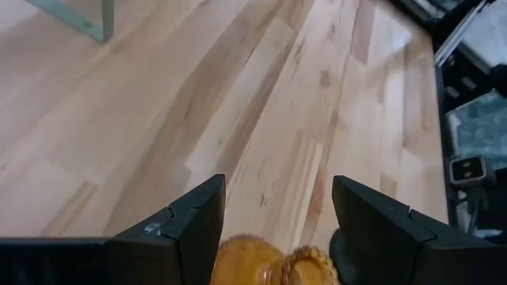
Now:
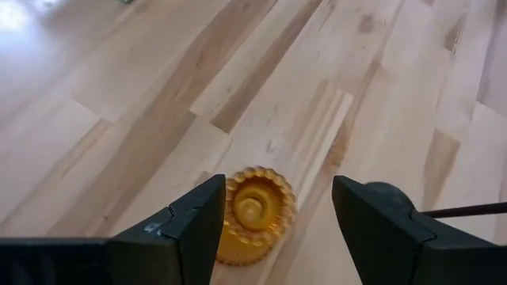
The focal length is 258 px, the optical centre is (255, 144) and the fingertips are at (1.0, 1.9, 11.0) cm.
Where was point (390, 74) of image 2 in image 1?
[346, 124]
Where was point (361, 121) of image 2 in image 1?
[331, 169]
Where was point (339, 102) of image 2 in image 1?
[313, 152]
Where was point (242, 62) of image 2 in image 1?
[229, 114]
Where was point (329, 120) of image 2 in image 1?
[307, 170]
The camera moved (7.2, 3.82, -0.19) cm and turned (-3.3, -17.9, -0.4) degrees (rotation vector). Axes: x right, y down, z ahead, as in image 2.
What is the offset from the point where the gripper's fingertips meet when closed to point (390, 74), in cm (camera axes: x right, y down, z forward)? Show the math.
In image 1: (346, 124)
Lens distortion: small
Without the rotation = (346, 124) rotated by (3.3, 17.9, 0.4) degrees = (453, 105)
Parallax in x = 453 - 390 = 63 px
Pixels from centre = 453 - 255 = 198 px
Depth = (focal length * move right - pixels from centre * move ahead) / parallax = (258 * 7.2 - 198 * (-0.19)) / 63 = (1857.6 - (-37.62)) / 63 = 1895.22 / 63 = 30.1 cm
Right of the camera ~ 15.9 cm
Down from the camera ~ -8.4 cm
Offset = (right, down, depth) - fingertips = (15.9, -8.4, 30.1) - (1.0, 1.9, 11.0) = (14.9, -10.3, 19.1) cm
Would the fingertips close on that exact spot? no
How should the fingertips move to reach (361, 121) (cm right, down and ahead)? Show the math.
In image 1: (331, 169)
Lens distortion: small
Without the rotation = (331, 169) rotated by (3.3, 17.9, 0.4) degrees = (430, 158)
Parallax in x = 430 - 361 = 69 px
Pixels from centre = 430 - 255 = 175 px
Depth = (focal length * move right - pixels from centre * move ahead) / parallax = (258 * 7.2 - 175 * (-0.19)) / 69 = (1857.6 - (-33.25)) / 69 = 1890.85 / 69 = 27.4 cm
Right of the camera ~ 11.4 cm
Down from the camera ~ -2.5 cm
Offset = (right, down, depth) - fingertips = (11.4, -2.5, 27.4) - (1.0, 1.9, 11.0) = (10.4, -4.4, 16.4) cm
Would the fingertips close on that exact spot? no
